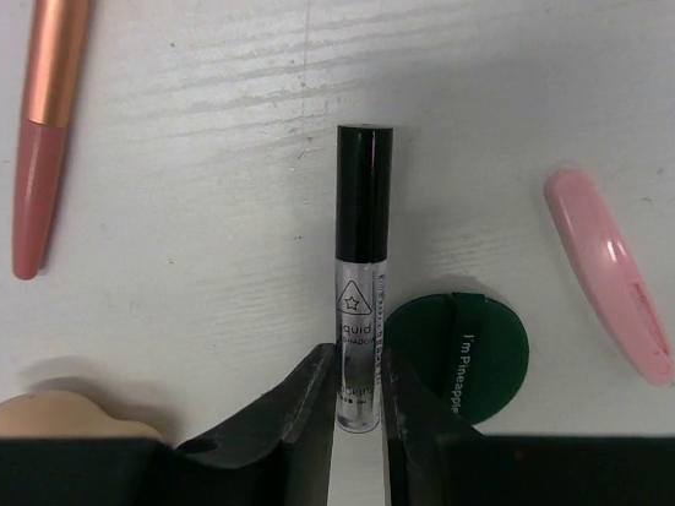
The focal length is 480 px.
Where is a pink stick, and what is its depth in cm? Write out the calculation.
Pixel: (607, 273)
Endpoints: (584, 292), (635, 266)
Size in pixels = √((635 − 584)² + (292 − 266)²) = 57 px
Physical size ≈ 1.7 cm
Distance from the camera = focal length × physical size / size in pixels = 480 × 1.7 / 57 = 14.3 cm
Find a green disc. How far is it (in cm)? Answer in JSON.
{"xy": [460, 358], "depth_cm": 15.2}
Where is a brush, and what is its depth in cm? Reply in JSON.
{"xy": [45, 117], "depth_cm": 12.8}
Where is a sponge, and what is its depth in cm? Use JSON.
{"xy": [61, 413], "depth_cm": 15.0}
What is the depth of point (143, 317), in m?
0.16
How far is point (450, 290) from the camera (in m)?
0.15
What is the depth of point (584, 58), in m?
0.13
